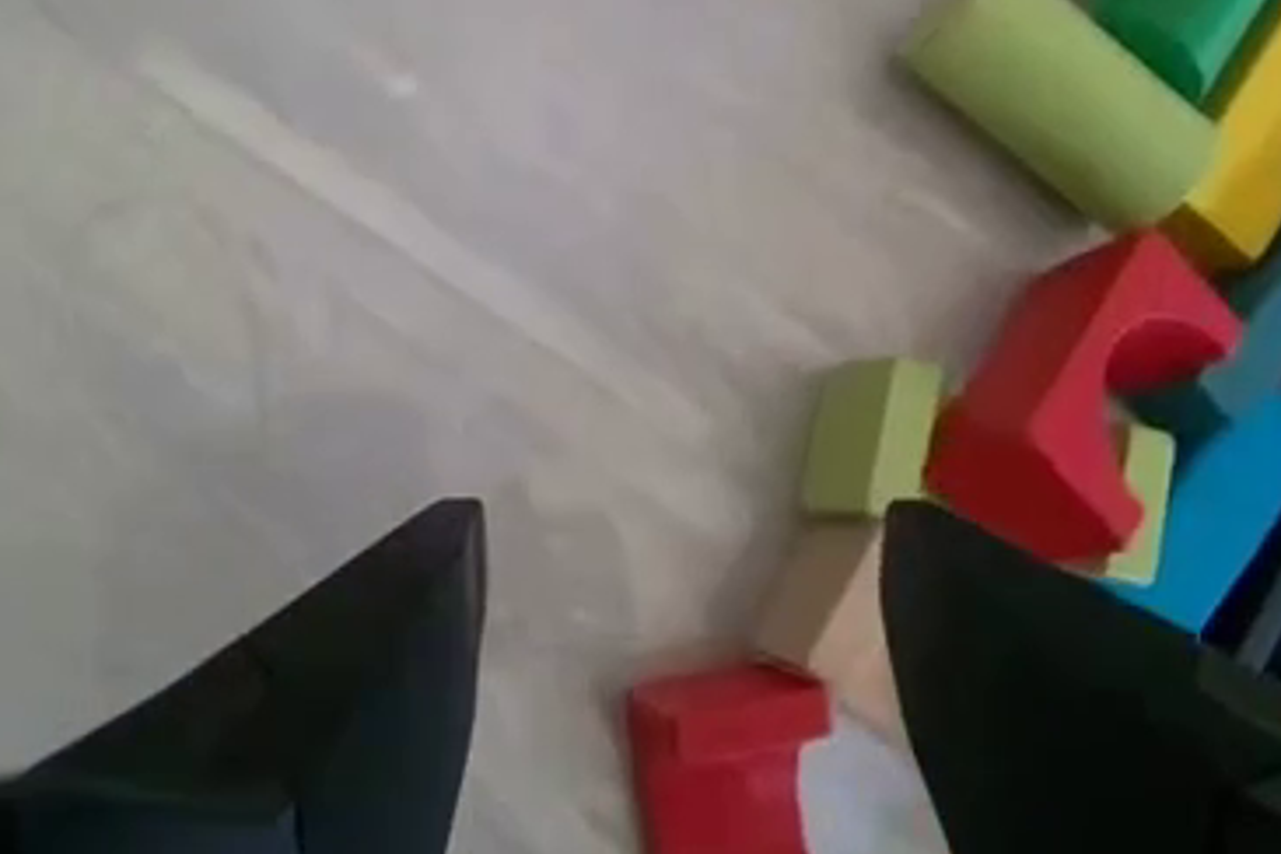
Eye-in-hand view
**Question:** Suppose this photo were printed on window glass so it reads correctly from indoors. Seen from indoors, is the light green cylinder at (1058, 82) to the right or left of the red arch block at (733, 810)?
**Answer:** right

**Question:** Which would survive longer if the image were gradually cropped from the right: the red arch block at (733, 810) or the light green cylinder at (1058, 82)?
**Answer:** the red arch block

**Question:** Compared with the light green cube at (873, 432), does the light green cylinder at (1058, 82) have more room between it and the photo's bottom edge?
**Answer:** yes

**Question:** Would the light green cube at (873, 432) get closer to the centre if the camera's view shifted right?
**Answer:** yes

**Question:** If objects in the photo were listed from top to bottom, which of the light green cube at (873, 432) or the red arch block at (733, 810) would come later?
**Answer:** the red arch block

